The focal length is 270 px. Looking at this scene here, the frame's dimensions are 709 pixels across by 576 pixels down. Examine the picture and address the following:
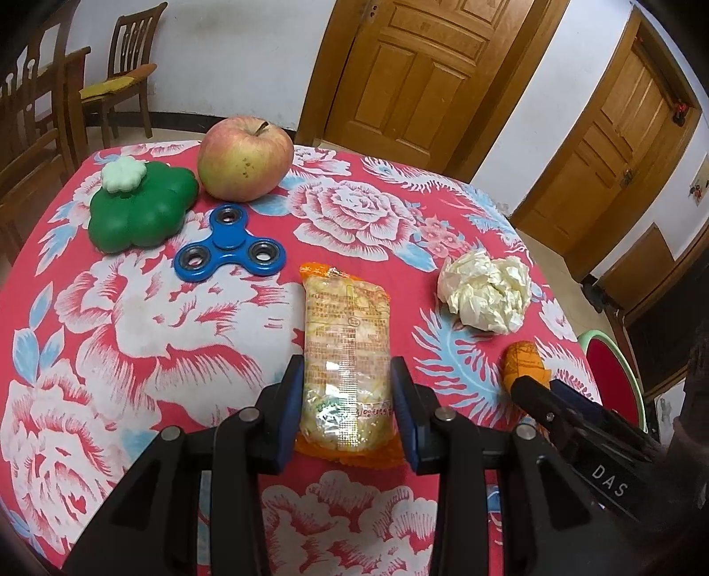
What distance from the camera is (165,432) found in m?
0.062

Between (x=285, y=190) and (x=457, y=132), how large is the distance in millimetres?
1530

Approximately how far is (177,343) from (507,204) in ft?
5.600

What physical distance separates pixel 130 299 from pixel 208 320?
5.6 centimetres

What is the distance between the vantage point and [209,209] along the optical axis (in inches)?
7.18

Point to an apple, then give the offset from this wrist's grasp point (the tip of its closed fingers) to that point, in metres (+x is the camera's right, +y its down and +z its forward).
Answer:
(243,160), offset (-0.069, -0.121, 0.022)

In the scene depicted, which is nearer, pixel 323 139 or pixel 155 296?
pixel 155 296

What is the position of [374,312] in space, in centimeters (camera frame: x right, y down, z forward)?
(1.2, 0.9, 13.3)

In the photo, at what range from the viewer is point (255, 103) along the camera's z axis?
115.2 cm

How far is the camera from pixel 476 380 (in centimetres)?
16.1

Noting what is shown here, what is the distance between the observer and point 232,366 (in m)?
0.125

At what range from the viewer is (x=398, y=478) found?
0.113 metres

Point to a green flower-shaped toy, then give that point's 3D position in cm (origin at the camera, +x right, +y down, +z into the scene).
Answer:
(142, 204), at (-14.0, -6.0, 13.6)

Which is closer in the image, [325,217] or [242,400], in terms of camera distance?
[242,400]

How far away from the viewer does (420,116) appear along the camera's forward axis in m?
1.297

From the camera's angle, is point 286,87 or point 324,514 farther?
point 286,87

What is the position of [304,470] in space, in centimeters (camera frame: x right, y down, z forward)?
(-2.1, 8.2, 10.5)

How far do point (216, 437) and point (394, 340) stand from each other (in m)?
0.119

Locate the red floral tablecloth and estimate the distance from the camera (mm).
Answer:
(132, 336), 113 mm

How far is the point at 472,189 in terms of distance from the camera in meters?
0.354

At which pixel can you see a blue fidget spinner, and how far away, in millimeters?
[228,250], 157 millimeters
